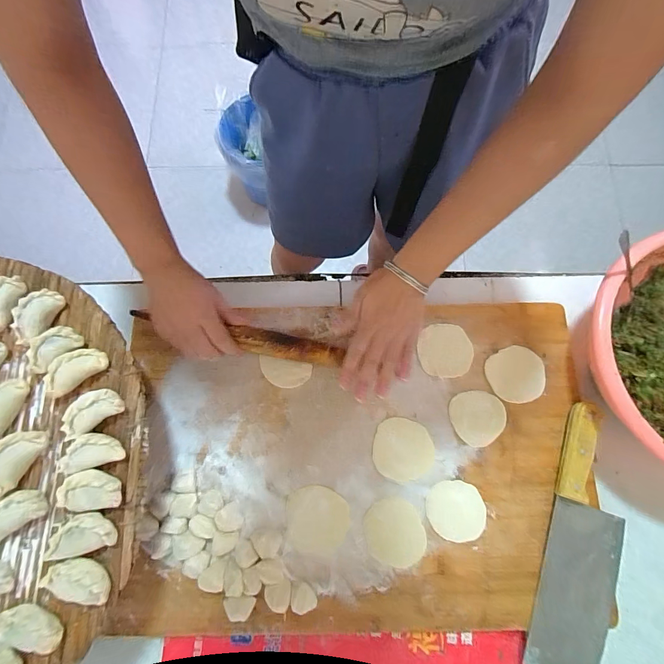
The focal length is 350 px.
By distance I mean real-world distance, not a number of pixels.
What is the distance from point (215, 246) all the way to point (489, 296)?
1.08 m

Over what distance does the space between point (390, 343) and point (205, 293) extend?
0.22 m

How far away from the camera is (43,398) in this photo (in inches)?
13.36

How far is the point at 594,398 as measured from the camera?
431mm

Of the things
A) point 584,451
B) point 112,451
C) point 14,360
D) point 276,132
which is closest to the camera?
point 112,451

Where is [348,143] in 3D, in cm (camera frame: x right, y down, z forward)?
(2.0, -22.5, 41.3)

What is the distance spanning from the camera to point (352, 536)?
39.4cm

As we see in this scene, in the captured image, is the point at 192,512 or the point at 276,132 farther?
the point at 276,132

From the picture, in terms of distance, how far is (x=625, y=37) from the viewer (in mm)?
228

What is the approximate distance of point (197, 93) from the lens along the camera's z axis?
1.41 metres

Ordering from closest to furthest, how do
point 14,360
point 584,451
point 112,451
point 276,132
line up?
1. point 112,451
2. point 14,360
3. point 584,451
4. point 276,132

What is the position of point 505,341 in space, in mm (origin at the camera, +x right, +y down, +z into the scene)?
(223, 13, 443)

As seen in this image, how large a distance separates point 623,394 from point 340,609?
37.8 cm

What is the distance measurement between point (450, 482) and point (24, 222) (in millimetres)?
1755

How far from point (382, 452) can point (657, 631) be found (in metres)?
0.37

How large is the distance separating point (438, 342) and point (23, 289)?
466 mm

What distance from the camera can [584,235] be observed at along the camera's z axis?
135.5cm

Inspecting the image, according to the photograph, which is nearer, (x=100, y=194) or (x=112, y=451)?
(x=112, y=451)

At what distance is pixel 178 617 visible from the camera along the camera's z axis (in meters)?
0.38

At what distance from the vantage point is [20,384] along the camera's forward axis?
333mm

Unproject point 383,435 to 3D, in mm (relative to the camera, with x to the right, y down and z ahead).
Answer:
(62, 126, 420)

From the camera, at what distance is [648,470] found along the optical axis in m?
0.44

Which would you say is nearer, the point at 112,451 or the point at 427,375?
the point at 112,451
